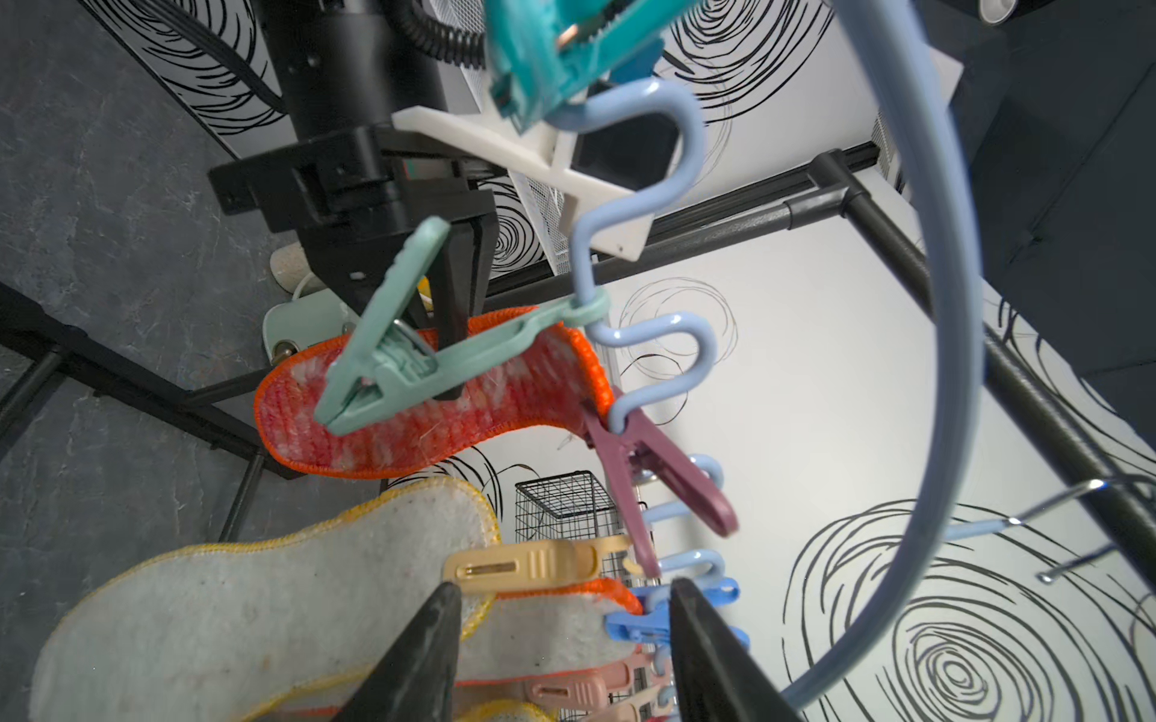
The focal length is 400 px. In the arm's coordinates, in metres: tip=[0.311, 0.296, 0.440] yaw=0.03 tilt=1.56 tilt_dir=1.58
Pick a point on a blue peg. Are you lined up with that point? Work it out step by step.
Blue peg: at (632, 626)
Where the gripper would land if lowered straight down: left of the picture
Error right in the picture ≈ 0.080 m
Error up in the picture ≈ 0.038 m
Picture right, in the arm's axes = (cos(yaw), sin(yaw)) = (cos(0.03), sin(0.03)) = (1.000, 0.030)
Picture up, in the arm's axes = (-sin(yaw), cos(yaw)) = (-0.030, 1.000)
Move = error right * picture right + error up * picture up = 0.080 * (1.000, 0.030) + 0.038 * (-0.030, 1.000) = (0.079, 0.040) m
Goal = tip + move = (0.311, 0.296) + (0.079, 0.040) = (0.390, 0.336) m
Length of the move = sqrt(0.079^2 + 0.040^2) = 0.089 m
Lined up (within 0.02 m)? 0.089 >= 0.02, so no
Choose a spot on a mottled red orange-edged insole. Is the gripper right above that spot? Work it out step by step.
Mottled red orange-edged insole: at (407, 437)
Where the gripper would land if lowered straight down: left of the picture
Error right in the picture ≈ 0.010 m
Error up in the picture ≈ 0.107 m
Picture right, in the arm's axes = (cos(yaw), sin(yaw)) = (cos(0.03), sin(0.03)) = (1.000, 0.030)
Picture up, in the arm's axes = (-sin(yaw), cos(yaw)) = (-0.030, 1.000)
Move = error right * picture right + error up * picture up = 0.010 * (1.000, 0.030) + 0.107 * (-0.030, 1.000) = (0.007, 0.107) m
Goal = tip + move = (0.311, 0.296) + (0.007, 0.107) = (0.318, 0.403) m
Length of the move = sqrt(0.007^2 + 0.107^2) = 0.107 m
Lined up (within 0.02 m)? 0.107 >= 0.02, so no
